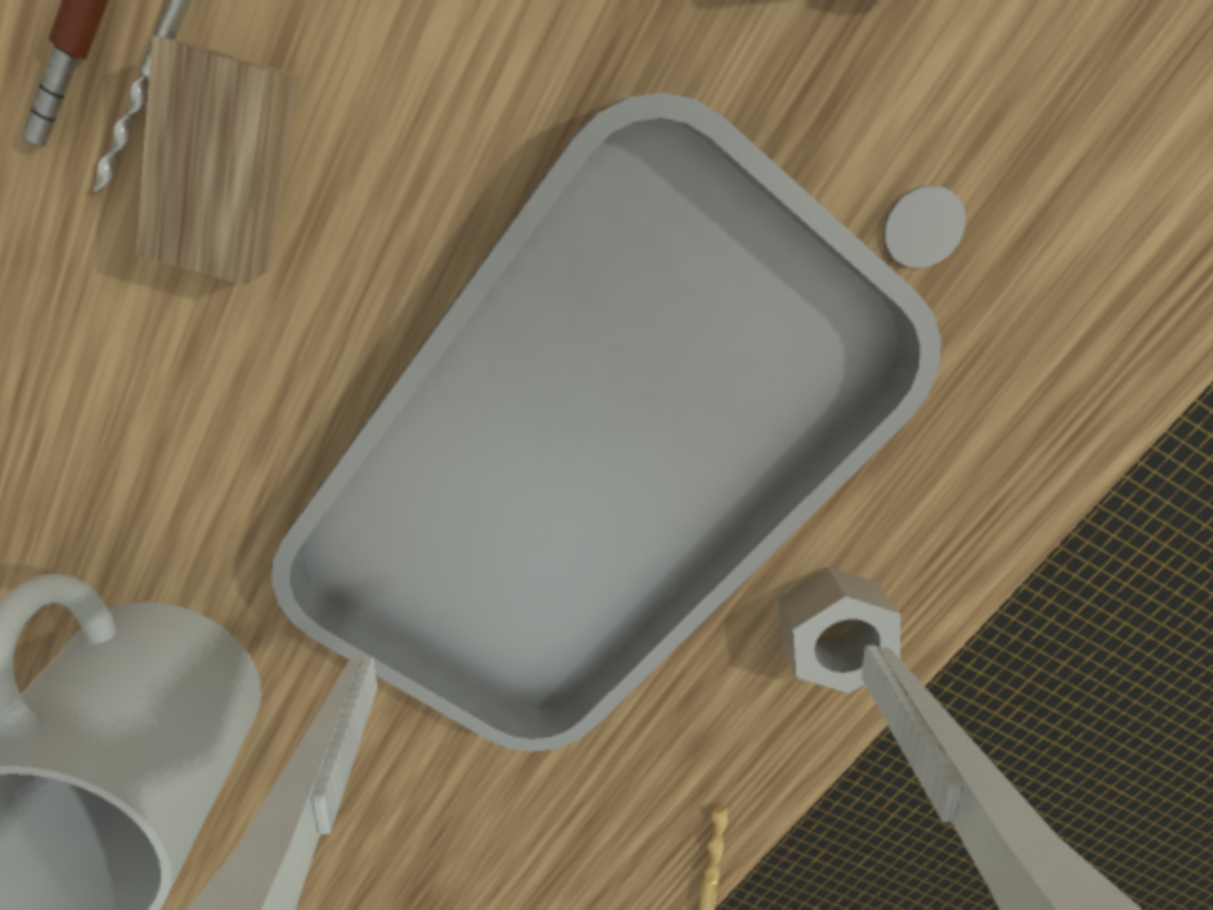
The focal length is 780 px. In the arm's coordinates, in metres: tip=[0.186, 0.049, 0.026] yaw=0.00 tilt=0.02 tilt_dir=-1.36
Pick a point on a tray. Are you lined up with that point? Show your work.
Tray: pixel (607, 429)
Spot straight below the gripper: (590, 442)
Offset right in the image ≈ 0.006 m
Offset up in the image ≈ 0.005 m
Image right, in the arm's axes = (cos(yaw), sin(yaw)) = (cos(0.00), sin(0.00)) = (1.000, 0.000)
Image up, in the arm's axes = (-sin(yaw), cos(yaw)) = (0.000, 1.000)
Move = offset right · image right + offset up · image up = 0.006 · (1.000, 0.000) + 0.005 · (0.000, 1.000) = (0.006, 0.005) m
Goal = tip + move = (0.186, 0.049) + (0.006, 0.005) = (0.192, 0.054) m
Length of the move = √(0.006² + 0.005²) = 0.008 m
Lined up (within 0.02 m)? 0.008 < 0.02, so yes
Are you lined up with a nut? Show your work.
Nut: pixel (831, 605)
Spot straight below the gripper: (590, 442)
Offset right in the image ≈ 0.085 m
Offset up in the image ≈ -0.060 m
Image right, in the arm's axes = (cos(yaw), sin(yaw)) = (cos(0.00), sin(0.00)) = (1.000, 0.000)
Image up, in the arm's axes = (-sin(yaw), cos(yaw)) = (0.000, 1.000)
Move = offset right · image right + offset up · image up = 0.085 · (1.000, 0.000) + (-0.060) · (0.000, 1.000) = (0.085, -0.060) m
Goal = tip + move = (0.186, 0.049) + (0.085, -0.060) = (0.271, -0.011) m
Length of the move = √(0.085² + (-0.060)²) = 0.104 m
Lined up (within 0.02 m)? 0.104 ≥ 0.02, so no
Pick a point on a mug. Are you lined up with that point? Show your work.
Mug: pixel (95, 728)
Spot straight below the gripper: (590, 442)
Offset right in the image ≈ -0.159 m
Offset up in the image ≈ -0.066 m
Image right, in the arm's axes = (cos(yaw), sin(yaw)) = (cos(0.00), sin(0.00)) = (1.000, 0.000)
Image up, in the arm's axes = (-sin(yaw), cos(yaw)) = (0.000, 1.000)
Move = offset right · image right + offset up · image up = -0.159 · (1.000, 0.000) + (-0.066) · (0.000, 1.000) = (-0.159, -0.066) m
Goal = tip + move = (0.186, 0.049) + (-0.159, -0.066) = (0.027, -0.017) m
Length of the move = √((-0.159)² + (-0.066)²) = 0.172 m
Lined up (within 0.02 m)? 0.172 ≥ 0.02, so no
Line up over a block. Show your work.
Block: pixel (213, 160)
Spot straight below the gripper: (590, 442)
Offset right in the image ≈ -0.104 m
Offset up in the image ≈ 0.097 m
Image right, in the arm's axes = (cos(yaw), sin(yaw)) = (cos(0.00), sin(0.00)) = (1.000, 0.000)
Image up, in the arm's axes = (-sin(yaw), cos(yaw)) = (0.000, 1.000)
Move = offset right · image right + offset up · image up = -0.104 · (1.000, 0.000) + 0.097 · (0.000, 1.000) = (-0.104, 0.097) m
Goal = tip + move = (0.186, 0.049) + (-0.104, 0.097) = (0.082, 0.146) m
Length of the move = √((-0.104)² + 0.097²) = 0.142 m
Already lined up (within 0.02 m)? 0.142 ≥ 0.02, so no
